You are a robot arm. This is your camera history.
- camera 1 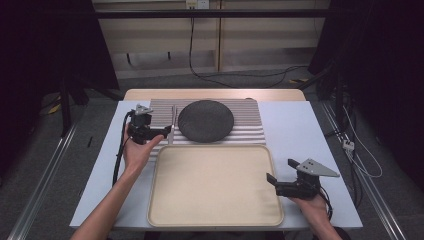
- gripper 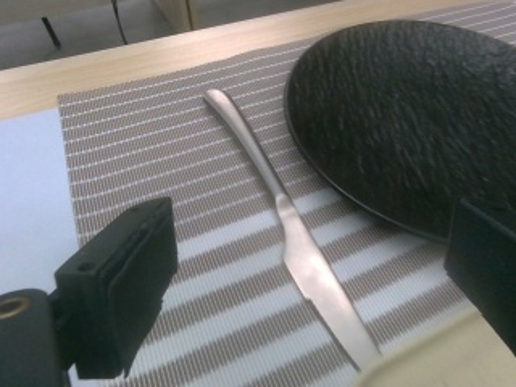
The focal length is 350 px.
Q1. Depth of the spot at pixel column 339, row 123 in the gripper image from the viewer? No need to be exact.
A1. 23 centimeters

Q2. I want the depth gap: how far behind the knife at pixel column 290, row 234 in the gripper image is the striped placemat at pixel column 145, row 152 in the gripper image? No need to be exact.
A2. 4 centimeters

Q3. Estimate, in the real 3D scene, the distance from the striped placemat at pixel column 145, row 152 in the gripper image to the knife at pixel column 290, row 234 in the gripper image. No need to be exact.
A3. 11 centimeters

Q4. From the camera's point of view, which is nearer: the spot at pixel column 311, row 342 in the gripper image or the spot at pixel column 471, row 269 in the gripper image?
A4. The spot at pixel column 471, row 269 in the gripper image

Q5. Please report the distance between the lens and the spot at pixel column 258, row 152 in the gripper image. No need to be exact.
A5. 22 centimeters

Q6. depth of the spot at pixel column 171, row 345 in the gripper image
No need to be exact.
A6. 16 centimeters

